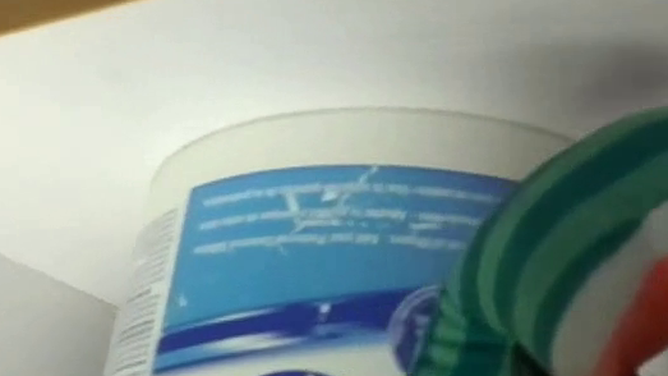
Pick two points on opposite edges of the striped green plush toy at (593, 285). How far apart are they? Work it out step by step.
Actual size ≈ 3.7 cm
Endpoints: (510, 200), (659, 352)
Apparent size = √((659 − 510)² + (352 − 200)²) = 213 px
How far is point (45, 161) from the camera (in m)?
0.277
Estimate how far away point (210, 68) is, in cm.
21.8
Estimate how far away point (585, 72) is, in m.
0.208
